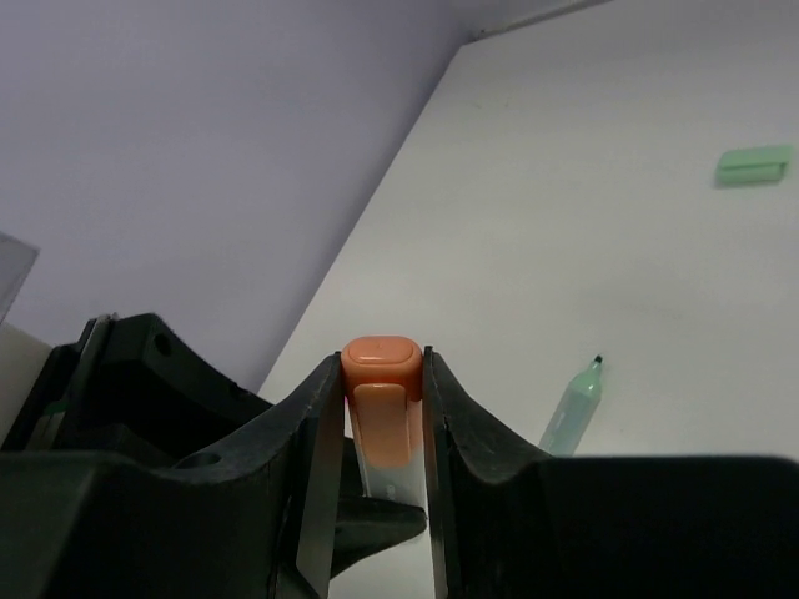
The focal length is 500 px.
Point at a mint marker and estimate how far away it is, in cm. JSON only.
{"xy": [581, 398], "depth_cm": 33.2}
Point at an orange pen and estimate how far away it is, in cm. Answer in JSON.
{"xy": [381, 367], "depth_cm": 13.3}
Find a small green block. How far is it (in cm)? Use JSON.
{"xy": [753, 165], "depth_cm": 32.0}
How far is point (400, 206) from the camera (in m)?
0.602
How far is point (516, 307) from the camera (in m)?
0.409
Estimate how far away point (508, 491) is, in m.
0.042
